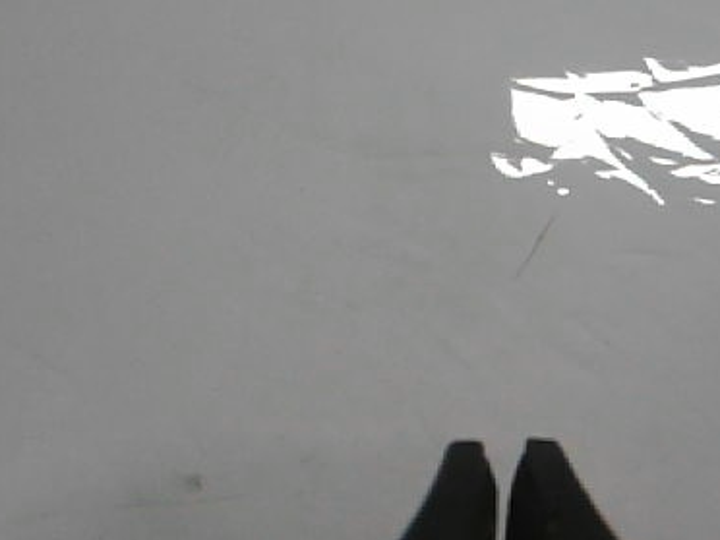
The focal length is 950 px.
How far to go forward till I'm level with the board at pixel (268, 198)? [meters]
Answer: 0.104 meters
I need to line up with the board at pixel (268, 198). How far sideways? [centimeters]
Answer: Left: 5.0 centimeters
